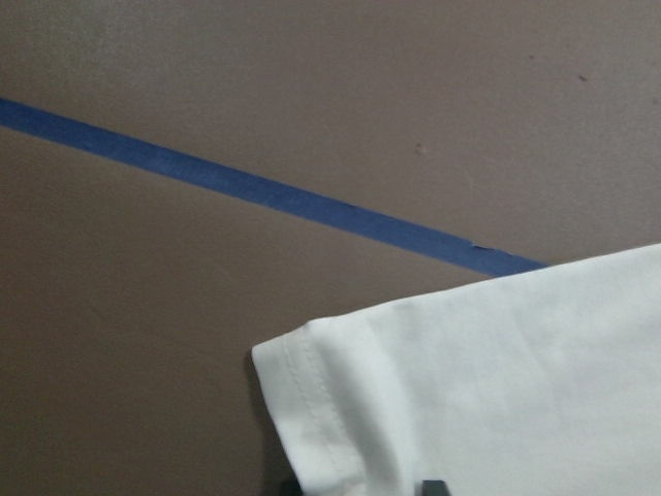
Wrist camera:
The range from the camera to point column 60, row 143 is 17.1cm.
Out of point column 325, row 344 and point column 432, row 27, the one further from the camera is point column 432, row 27.
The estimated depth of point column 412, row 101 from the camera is 17.9cm.
